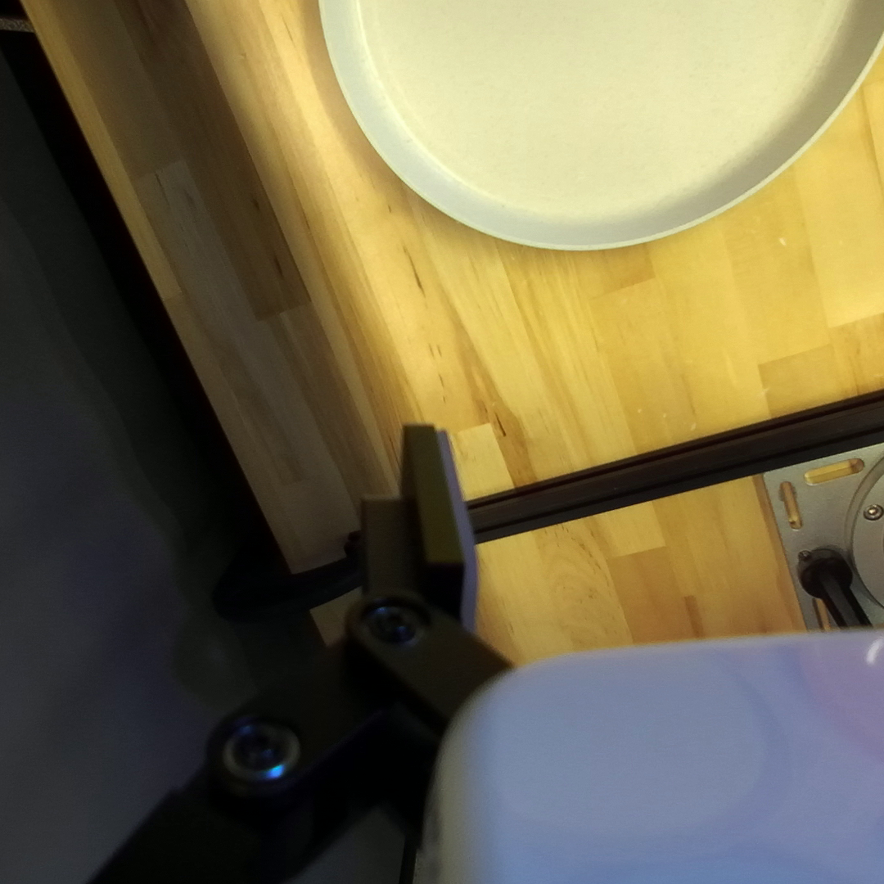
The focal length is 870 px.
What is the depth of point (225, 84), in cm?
44.7
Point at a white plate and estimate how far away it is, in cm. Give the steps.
Location: (583, 121)
Edges: (360, 124), (826, 124)
Span in the image = 826 - 360 = 466 px
Actual span ~ 21.3 cm
Distance from the camera = focal length * actual span / span in the image = 870 * 21.3 / 466 = 39.8 cm
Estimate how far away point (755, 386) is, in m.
0.45
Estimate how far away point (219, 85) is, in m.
0.45
